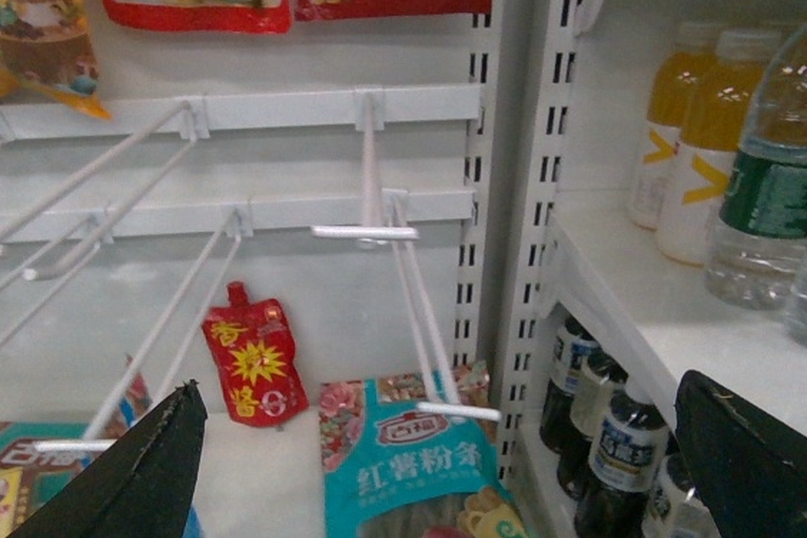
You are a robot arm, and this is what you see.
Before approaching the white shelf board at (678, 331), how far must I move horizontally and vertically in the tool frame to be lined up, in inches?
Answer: 7.9 to the right, 6.6 down
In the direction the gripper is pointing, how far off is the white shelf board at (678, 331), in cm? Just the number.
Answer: 25.7
